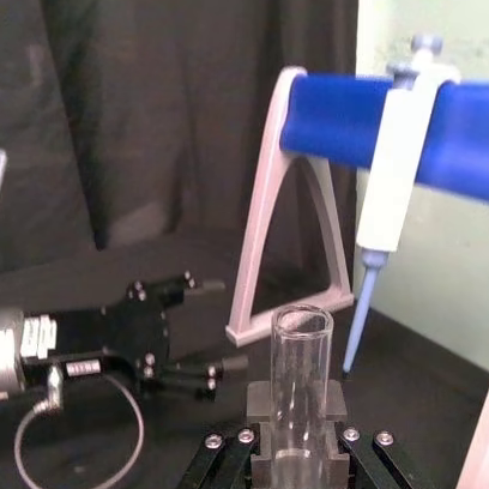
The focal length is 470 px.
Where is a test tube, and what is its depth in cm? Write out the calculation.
Pixel: (302, 328)
Edge pixels: (271, 398), (325, 400)
Size in the image = sqrt((325 - 271)^2 + (400 - 398)^2) = 54 px
True size: about 1.6 cm
Distance from the camera = focal length * true size / size in the image = 470 * 1.6 / 54 = 13.9 cm
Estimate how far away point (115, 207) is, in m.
0.751
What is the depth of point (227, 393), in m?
0.441
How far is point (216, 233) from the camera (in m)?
0.798
